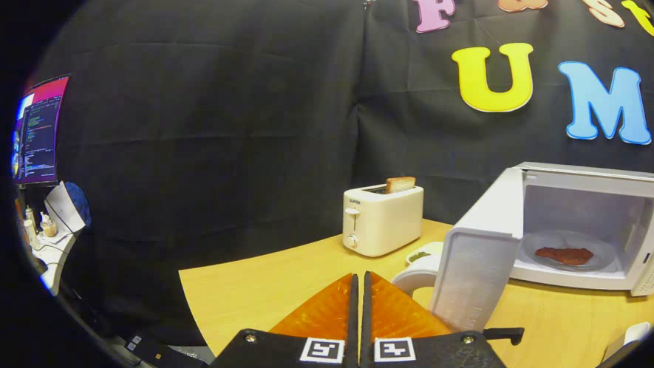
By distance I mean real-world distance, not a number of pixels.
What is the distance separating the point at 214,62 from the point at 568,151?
125.7 centimetres

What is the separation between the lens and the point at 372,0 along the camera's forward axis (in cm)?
101.6

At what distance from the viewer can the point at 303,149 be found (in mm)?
977

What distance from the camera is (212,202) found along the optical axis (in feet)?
2.737

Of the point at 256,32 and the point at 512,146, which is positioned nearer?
the point at 512,146

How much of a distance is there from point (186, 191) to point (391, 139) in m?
0.831

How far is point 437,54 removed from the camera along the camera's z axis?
0.771 meters

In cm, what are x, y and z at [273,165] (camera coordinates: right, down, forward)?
(-21.0, -8.0, 93.3)

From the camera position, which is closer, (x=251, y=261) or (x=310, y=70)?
(x=251, y=261)

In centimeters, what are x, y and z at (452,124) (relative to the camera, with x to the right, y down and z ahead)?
(43.8, -24.5, 75.1)

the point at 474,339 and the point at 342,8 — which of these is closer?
the point at 474,339

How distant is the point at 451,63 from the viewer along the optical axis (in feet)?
2.385

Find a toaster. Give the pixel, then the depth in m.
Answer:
[381, 219], 0.521 m

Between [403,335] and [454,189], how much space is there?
80.1 centimetres

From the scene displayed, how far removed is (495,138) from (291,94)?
2.592ft

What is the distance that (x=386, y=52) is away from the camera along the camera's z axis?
0.949m

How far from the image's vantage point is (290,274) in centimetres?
47.9

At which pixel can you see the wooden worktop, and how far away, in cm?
[242,292], 40.7 cm

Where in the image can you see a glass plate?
(601, 251)

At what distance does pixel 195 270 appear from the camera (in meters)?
0.503

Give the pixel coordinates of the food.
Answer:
(564, 256)
